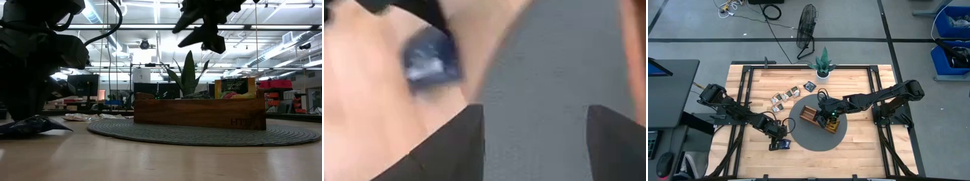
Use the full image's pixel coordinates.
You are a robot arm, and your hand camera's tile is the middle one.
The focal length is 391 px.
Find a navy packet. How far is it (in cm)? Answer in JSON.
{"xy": [428, 61], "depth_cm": 35.1}
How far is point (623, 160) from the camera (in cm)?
8.2
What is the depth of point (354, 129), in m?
0.40
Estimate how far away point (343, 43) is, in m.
0.45
